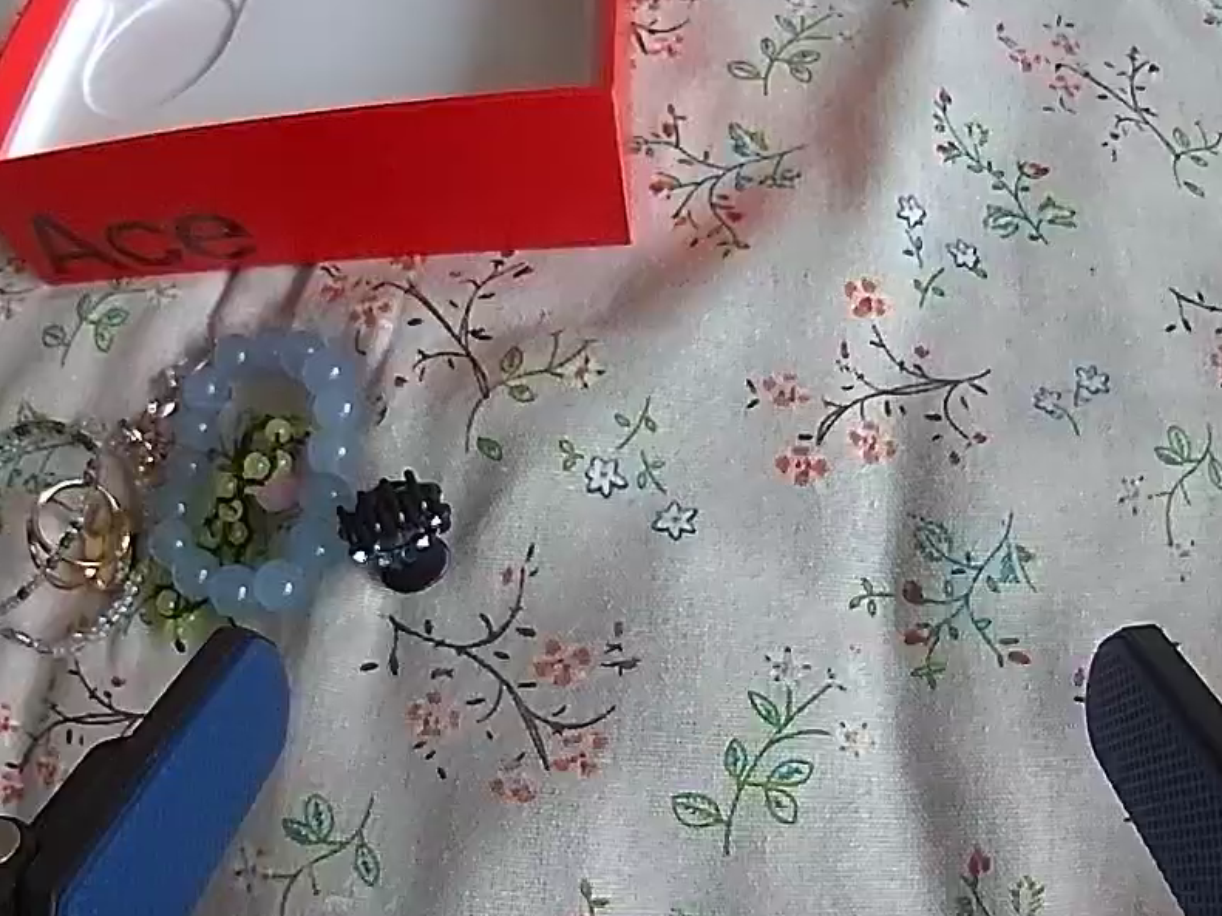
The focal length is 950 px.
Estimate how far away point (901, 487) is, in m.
0.214
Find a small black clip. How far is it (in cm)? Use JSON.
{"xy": [399, 535], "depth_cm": 18.8}
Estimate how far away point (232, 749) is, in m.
0.089
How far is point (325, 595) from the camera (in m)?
0.193
